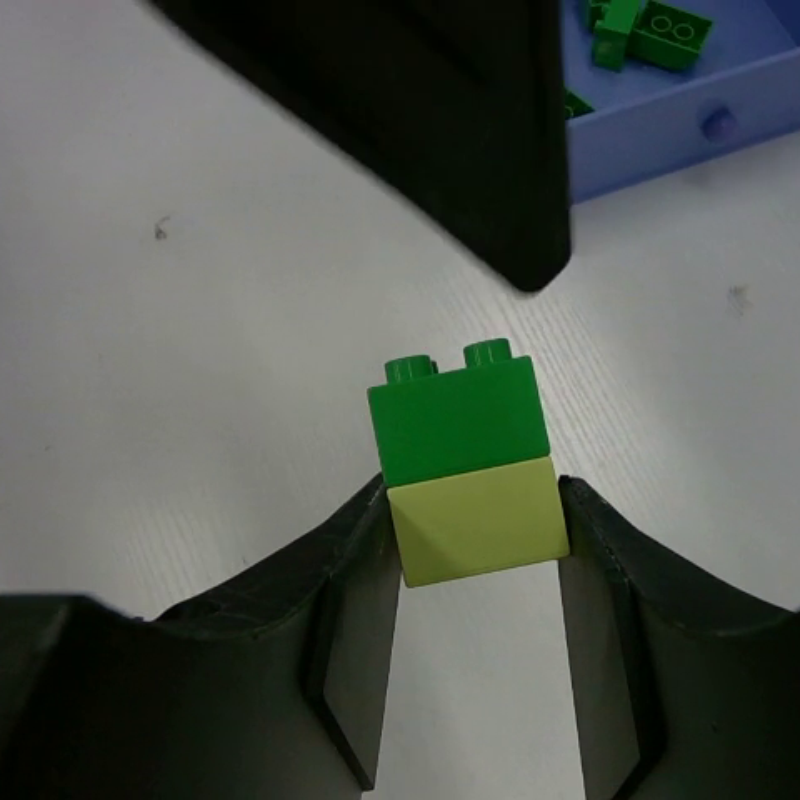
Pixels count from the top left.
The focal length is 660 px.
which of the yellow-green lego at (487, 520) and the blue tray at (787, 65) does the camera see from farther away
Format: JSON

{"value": "blue tray"}

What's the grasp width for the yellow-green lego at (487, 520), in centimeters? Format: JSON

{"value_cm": 1.9}

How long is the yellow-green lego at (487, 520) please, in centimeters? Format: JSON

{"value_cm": 3.1}

